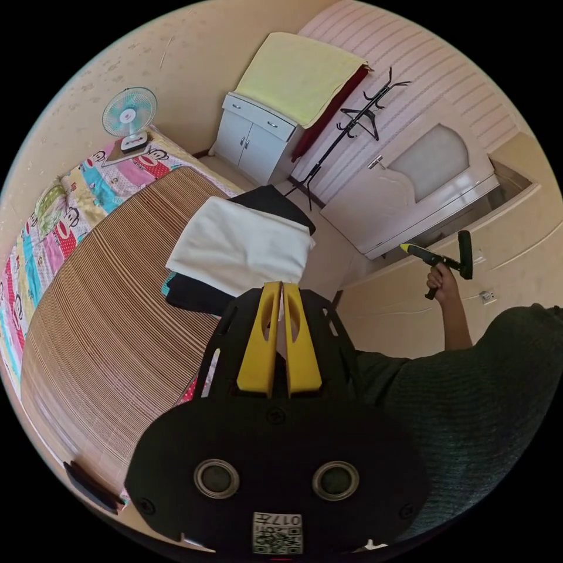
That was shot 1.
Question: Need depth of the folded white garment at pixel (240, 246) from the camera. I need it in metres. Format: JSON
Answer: {"value_m": 0.38}

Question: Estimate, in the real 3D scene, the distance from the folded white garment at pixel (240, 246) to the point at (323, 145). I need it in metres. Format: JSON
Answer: {"value_m": 1.81}

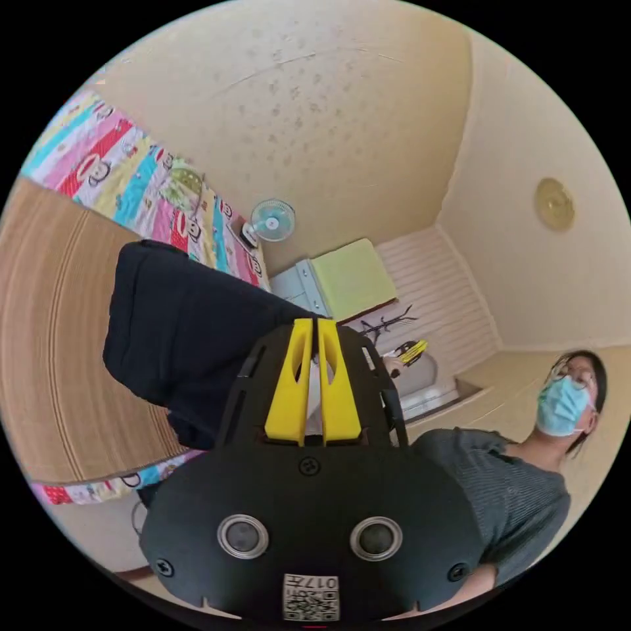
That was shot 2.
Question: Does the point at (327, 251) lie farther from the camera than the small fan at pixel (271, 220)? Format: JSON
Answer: {"value": true}

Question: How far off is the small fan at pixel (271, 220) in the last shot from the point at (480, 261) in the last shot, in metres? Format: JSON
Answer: {"value_m": 2.52}

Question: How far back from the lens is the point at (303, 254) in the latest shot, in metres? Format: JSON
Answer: {"value_m": 2.26}

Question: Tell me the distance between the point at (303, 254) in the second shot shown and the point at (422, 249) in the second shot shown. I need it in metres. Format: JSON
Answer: {"value_m": 1.75}

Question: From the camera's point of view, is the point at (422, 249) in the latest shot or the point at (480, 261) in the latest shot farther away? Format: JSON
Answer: {"value": "point at (422, 249) in the latest shot"}

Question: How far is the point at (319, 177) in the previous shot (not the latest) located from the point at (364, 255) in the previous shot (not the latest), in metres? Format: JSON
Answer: {"value_m": 1.19}

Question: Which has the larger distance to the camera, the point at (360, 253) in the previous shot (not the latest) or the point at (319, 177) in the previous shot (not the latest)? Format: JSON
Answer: {"value": "point at (360, 253) in the previous shot (not the latest)"}

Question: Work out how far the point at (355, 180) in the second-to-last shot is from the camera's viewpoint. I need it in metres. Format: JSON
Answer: {"value_m": 1.47}

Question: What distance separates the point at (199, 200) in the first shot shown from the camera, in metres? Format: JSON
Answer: {"value_m": 0.61}

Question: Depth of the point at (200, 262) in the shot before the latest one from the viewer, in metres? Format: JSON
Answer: {"value_m": 0.34}

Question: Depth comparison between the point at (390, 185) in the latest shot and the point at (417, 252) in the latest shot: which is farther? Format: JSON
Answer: {"value": "point at (417, 252) in the latest shot"}

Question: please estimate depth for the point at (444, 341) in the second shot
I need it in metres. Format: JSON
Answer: {"value_m": 2.14}

